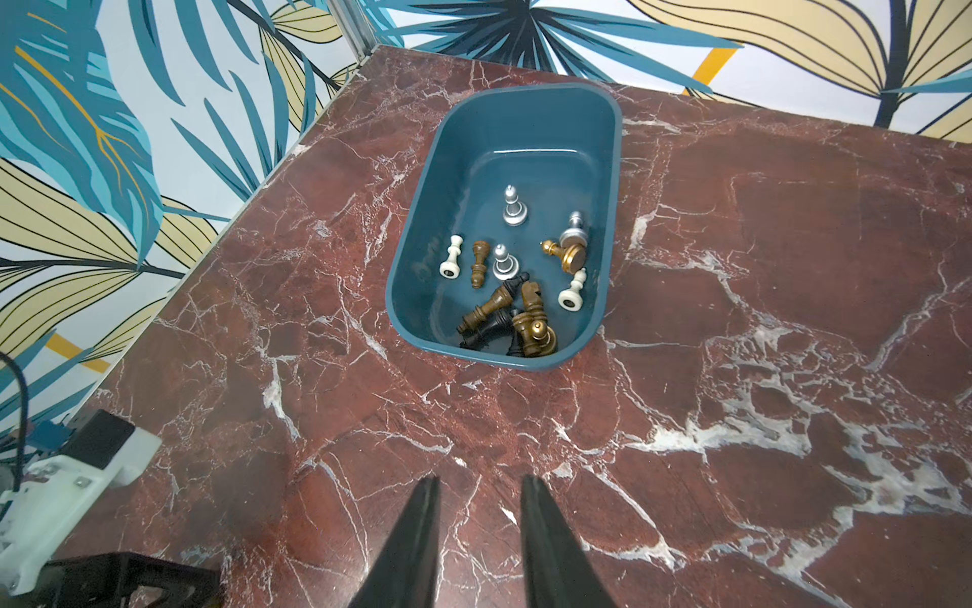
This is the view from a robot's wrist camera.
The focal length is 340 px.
[INFO] gripper-frame offset to the teal storage box at pixel (534, 138): 0.058 metres to the right, 0.069 metres up, 0.328 metres forward.
